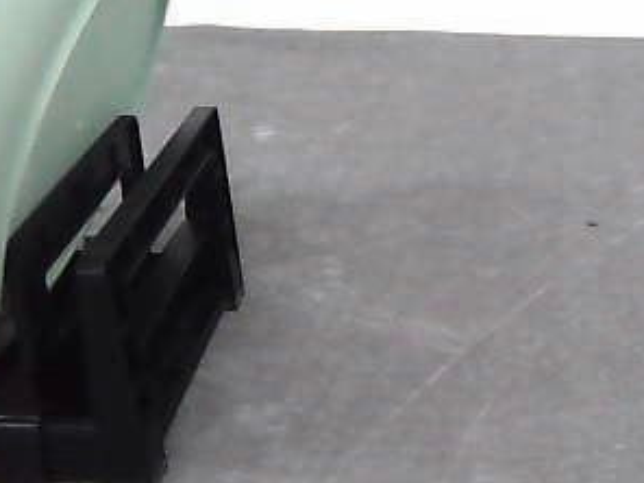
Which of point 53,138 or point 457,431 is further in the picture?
point 457,431

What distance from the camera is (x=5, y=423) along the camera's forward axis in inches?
11.90

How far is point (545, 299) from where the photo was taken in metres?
0.388

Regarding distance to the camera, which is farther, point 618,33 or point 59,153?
point 618,33

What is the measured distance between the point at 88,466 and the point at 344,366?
0.095 metres

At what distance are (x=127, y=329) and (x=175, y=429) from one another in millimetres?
58

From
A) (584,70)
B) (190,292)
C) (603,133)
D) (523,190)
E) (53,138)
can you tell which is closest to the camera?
(53,138)

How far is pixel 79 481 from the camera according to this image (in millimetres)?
310

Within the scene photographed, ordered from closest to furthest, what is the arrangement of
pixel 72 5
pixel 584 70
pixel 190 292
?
1. pixel 72 5
2. pixel 190 292
3. pixel 584 70

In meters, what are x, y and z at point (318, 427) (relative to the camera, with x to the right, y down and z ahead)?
(-0.002, 0.061, 0.326)

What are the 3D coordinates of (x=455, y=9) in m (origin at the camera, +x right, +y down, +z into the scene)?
(0.094, -0.161, 0.698)

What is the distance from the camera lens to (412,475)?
301 millimetres

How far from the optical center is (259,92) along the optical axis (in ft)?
2.003

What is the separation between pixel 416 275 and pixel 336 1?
35.1cm

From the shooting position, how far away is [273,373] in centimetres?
35.6

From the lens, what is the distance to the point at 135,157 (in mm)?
351

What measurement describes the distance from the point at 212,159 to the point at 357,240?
9.6 cm

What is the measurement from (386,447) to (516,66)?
0.385 meters

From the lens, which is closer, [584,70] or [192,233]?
[192,233]

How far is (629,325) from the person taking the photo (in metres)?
0.368

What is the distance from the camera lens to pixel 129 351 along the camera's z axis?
288mm

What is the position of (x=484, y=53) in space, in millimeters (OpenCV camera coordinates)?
(108, -125, 662)

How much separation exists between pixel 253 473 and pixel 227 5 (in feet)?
1.580
